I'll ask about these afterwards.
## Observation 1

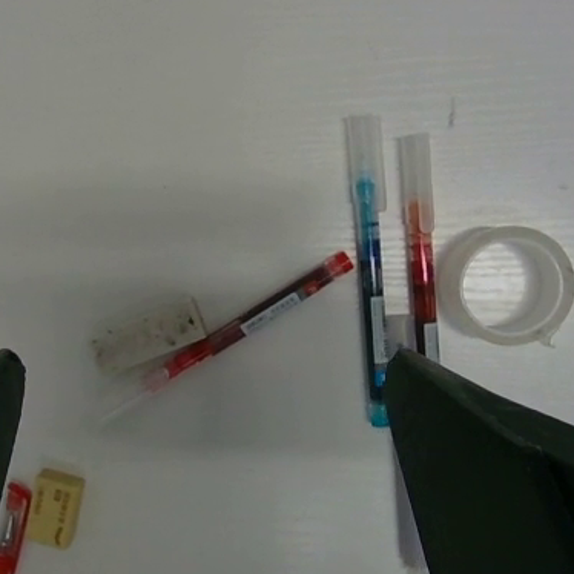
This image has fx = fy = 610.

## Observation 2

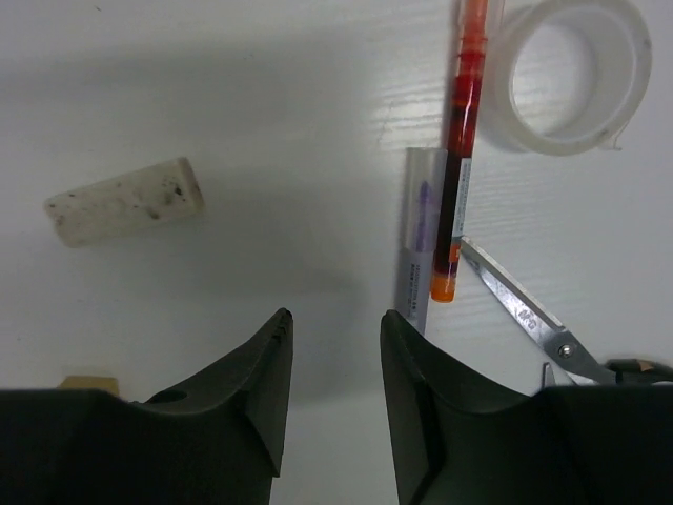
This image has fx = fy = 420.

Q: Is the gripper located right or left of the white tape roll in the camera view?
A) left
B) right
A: A) left
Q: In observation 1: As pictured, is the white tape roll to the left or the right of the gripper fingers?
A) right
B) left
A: A) right
